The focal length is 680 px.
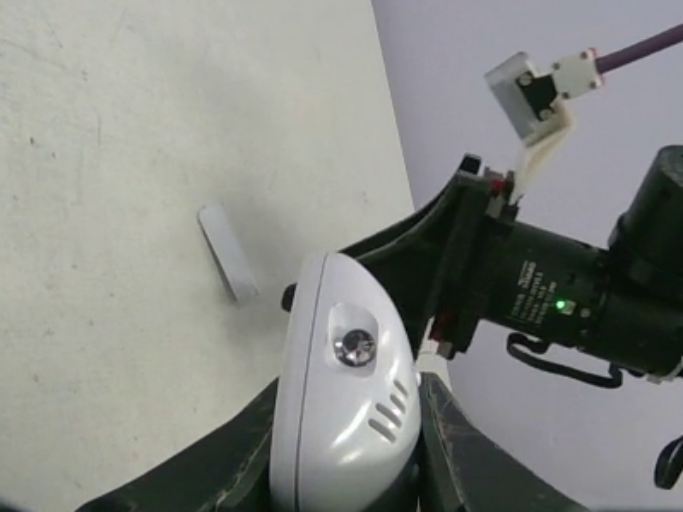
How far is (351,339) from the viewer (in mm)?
97

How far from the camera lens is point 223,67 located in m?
0.47

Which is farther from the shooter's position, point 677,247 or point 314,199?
point 314,199

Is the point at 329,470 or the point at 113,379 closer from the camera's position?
the point at 329,470

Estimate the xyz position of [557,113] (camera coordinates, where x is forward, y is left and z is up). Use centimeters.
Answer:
(31.7, -10.2, 6.7)

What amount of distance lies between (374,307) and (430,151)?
2.650 ft

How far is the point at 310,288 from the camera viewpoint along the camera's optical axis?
10.3 cm

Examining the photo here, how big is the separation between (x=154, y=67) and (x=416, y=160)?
0.54 metres

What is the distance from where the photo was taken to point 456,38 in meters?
0.89

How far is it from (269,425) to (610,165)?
2.563ft

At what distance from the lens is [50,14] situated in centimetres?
32.5

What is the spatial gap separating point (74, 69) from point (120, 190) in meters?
0.06

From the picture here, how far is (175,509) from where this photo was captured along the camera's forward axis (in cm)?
7.4

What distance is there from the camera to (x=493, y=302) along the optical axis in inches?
13.31

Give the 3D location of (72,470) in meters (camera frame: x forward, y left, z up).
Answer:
(0.268, 0.106, -0.085)

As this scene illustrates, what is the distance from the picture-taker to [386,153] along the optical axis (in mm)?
801

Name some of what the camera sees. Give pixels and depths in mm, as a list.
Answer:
- remote [339,452]: 87 mm

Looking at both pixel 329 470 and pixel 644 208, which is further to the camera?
pixel 644 208
